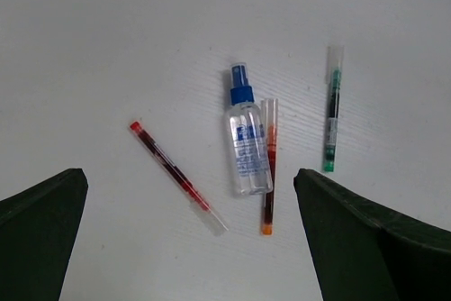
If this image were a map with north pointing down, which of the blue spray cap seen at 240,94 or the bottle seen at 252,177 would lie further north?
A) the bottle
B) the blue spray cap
A) the bottle
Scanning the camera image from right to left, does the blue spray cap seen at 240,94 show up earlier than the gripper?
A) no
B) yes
B) yes
